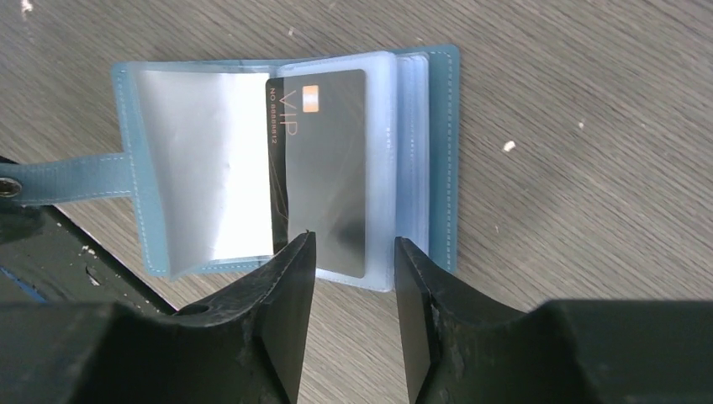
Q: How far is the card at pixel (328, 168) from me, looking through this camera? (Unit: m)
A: It's 0.159 m away.
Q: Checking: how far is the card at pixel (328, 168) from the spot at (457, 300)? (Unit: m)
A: roughly 0.093 m
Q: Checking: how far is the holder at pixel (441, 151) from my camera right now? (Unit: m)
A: 0.161 m.
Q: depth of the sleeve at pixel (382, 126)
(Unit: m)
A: I'd say 0.147 m.
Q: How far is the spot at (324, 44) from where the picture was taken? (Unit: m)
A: I'd say 0.170 m.
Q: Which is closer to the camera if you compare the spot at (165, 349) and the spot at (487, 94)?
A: The spot at (165, 349) sits closer.
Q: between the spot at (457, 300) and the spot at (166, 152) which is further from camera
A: That's the spot at (166, 152).
